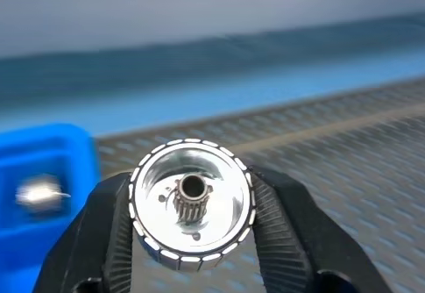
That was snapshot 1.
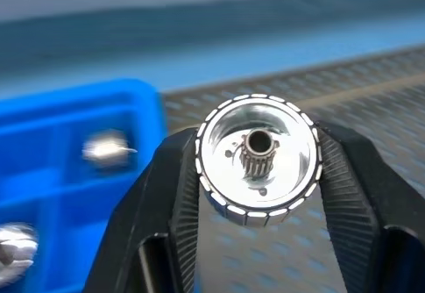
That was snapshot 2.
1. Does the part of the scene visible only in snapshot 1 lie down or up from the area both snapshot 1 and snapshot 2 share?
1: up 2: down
1
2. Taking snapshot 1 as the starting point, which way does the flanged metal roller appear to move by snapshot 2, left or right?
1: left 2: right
2
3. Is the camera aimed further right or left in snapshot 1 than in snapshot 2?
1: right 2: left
1
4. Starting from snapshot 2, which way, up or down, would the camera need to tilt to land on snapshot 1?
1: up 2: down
1
